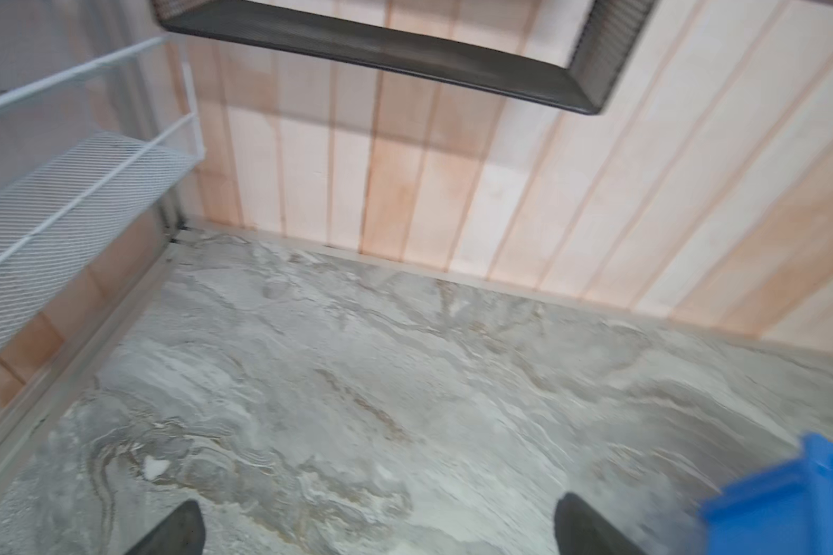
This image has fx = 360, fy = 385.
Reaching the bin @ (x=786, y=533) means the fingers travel 0.300 meters to the right, 0.168 meters down and 0.097 meters forward.
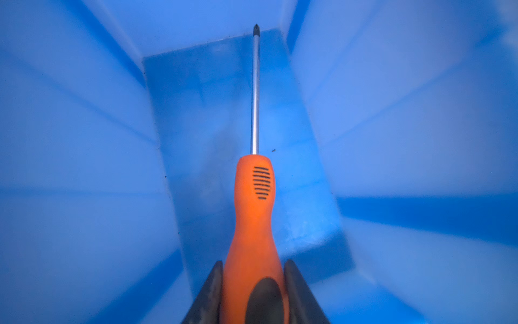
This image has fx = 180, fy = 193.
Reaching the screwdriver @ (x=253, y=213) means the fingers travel 0.000 meters to the left, 0.029 meters up and 0.006 meters forward.
